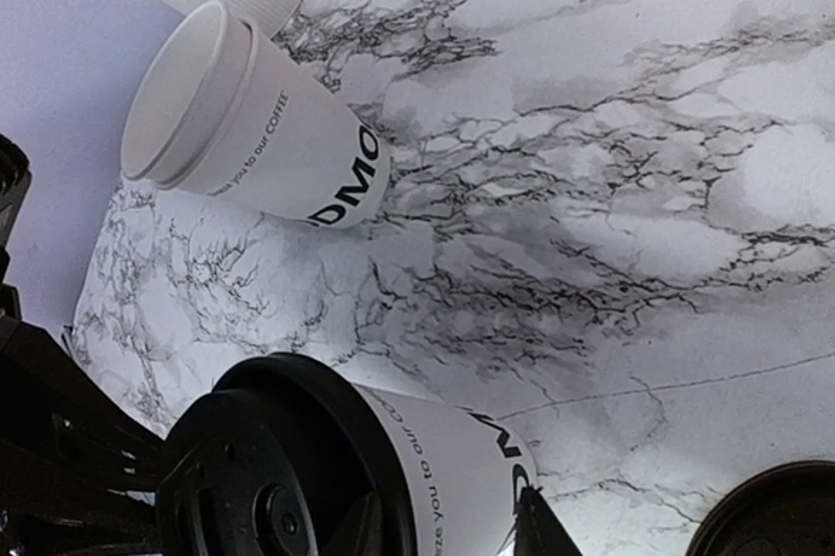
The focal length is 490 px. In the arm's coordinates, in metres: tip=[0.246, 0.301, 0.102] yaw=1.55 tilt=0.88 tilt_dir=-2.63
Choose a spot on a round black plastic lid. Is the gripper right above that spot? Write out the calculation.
Round black plastic lid: pixel (807, 539)
Going straight down, the gripper lands at: (582, 459)
Offset right in the image: about 0.085 m
Offset up in the image: about -0.031 m
Image right, in the arm's axes = (cos(yaw), sin(yaw)) = (cos(1.55), sin(1.55)) = (0.021, 1.000)
Image up, in the arm's axes = (-sin(yaw), cos(yaw)) = (-1.000, 0.021)
Move = offset right * image right + offset up * image up = 0.085 * (0.021, 1.000) + (-0.031) * (-1.000, 0.021) = (0.033, 0.084) m
Target = tip + move = (0.246, 0.301) + (0.033, 0.084) = (0.279, 0.385) m
Length of the move = sqrt(0.033^2 + 0.084^2) = 0.090 m
Lined up (within 0.02 m)? 0.090 >= 0.02, so no
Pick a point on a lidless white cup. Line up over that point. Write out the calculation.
Lidless white cup: pixel (229, 123)
Going straight down, the gripper lands at: (582, 459)
Offset right in the image: about -0.096 m
Offset up in the image: about 0.128 m
Image right, in the arm's axes = (cos(yaw), sin(yaw)) = (cos(1.55), sin(1.55)) = (0.021, 1.000)
Image up, in the arm's axes = (-sin(yaw), cos(yaw)) = (-1.000, 0.021)
Move = offset right * image right + offset up * image up = -0.096 * (0.021, 1.000) + 0.128 * (-1.000, 0.021) = (-0.130, -0.093) m
Target = tip + move = (0.246, 0.301) + (-0.130, -0.093) = (0.116, 0.208) m
Length of the move = sqrt((-0.130)^2 + (-0.093)^2) = 0.160 m
Lined up before moving (within 0.02 m)? 0.160 >= 0.02, so no
